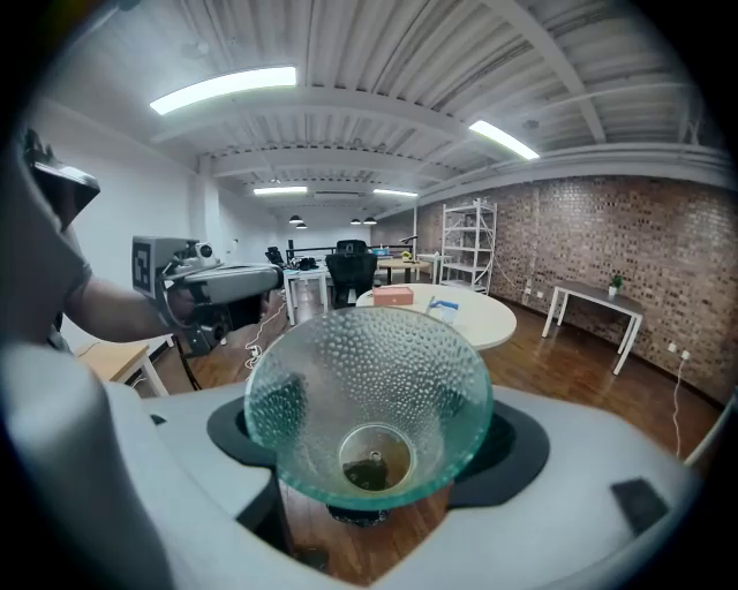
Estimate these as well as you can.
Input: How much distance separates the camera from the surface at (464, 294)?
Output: The surface at (464, 294) sits about 119.0 centimeters away.
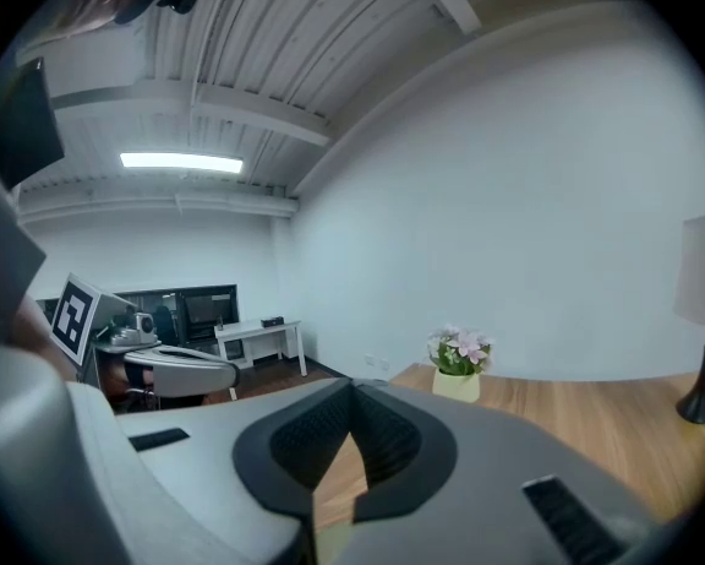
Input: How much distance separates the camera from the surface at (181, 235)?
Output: The surface at (181, 235) sits about 214.5 centimeters away.
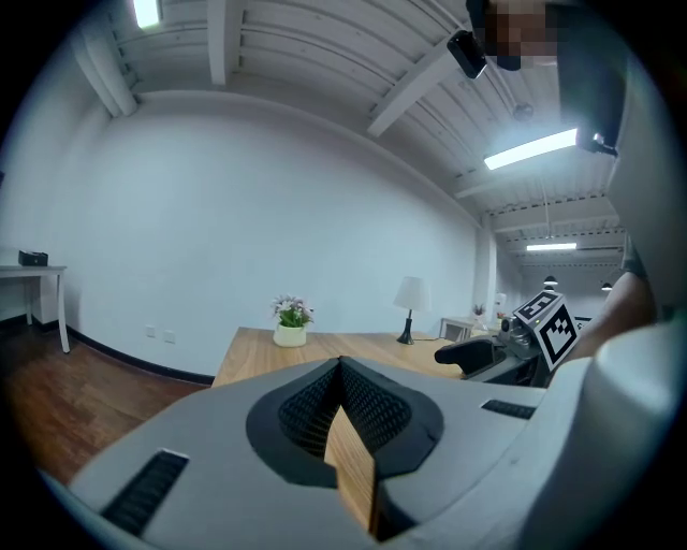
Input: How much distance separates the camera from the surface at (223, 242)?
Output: The surface at (223, 242) sits about 104.6 centimeters away.
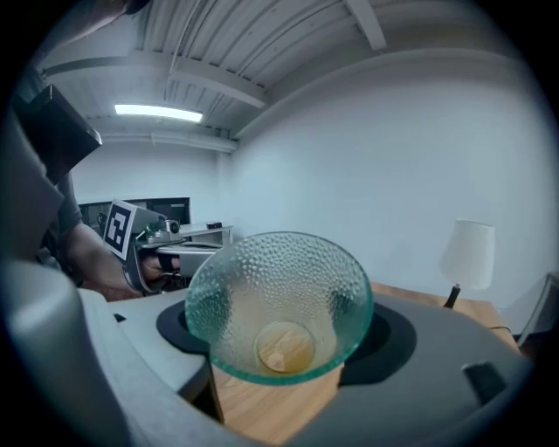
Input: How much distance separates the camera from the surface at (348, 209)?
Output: The surface at (348, 209) sits about 116.2 centimeters away.
